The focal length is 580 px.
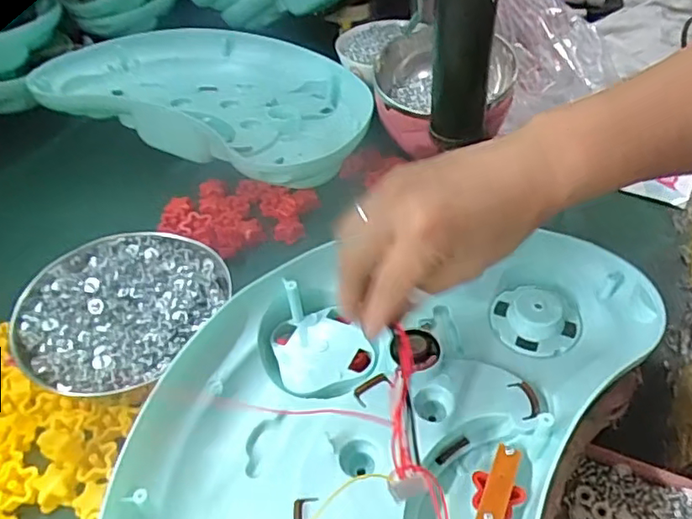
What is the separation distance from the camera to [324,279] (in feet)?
1.206

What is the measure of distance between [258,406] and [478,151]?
0.599ft

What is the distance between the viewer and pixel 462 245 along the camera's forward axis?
0.907ft

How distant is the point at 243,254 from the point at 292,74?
25.9 centimetres

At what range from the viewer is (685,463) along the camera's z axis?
331 millimetres

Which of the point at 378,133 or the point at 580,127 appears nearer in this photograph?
the point at 580,127

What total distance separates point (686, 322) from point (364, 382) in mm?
239

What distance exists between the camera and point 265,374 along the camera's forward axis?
1.100 feet

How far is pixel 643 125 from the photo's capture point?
11.41 inches

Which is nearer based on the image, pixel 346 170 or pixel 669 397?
pixel 669 397

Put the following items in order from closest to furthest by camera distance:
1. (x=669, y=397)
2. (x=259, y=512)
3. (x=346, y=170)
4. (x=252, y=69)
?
1. (x=259, y=512)
2. (x=669, y=397)
3. (x=346, y=170)
4. (x=252, y=69)

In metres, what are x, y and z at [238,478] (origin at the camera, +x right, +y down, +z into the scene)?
(-0.054, 0.111, 0.294)

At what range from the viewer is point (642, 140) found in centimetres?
28.9

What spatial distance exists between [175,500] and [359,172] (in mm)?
323

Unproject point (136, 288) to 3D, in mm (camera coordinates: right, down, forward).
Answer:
(-144, 20, 397)

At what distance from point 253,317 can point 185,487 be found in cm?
10.2

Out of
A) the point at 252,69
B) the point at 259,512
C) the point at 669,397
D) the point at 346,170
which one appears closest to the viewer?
the point at 259,512

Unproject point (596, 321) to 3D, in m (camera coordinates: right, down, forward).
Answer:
(0.149, 0.037, 0.344)

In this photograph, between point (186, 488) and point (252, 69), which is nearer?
point (186, 488)

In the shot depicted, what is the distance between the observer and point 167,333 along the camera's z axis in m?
0.358

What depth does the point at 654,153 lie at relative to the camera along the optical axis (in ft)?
0.949

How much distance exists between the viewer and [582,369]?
31.9 cm

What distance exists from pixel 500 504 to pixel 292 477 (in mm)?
104
